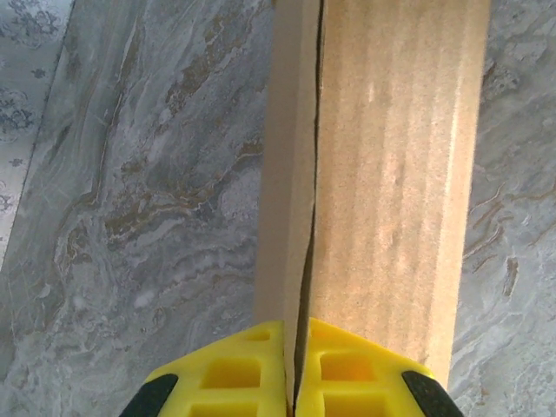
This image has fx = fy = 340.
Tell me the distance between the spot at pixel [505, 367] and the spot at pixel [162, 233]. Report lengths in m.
About 0.297 m.
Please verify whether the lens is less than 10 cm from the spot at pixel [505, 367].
Nope.
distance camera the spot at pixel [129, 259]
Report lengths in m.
About 0.360 m.
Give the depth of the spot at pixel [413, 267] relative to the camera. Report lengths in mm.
About 208 mm.
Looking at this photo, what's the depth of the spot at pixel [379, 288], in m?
About 0.206 m.
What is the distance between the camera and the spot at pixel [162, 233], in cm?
About 33.8 cm.
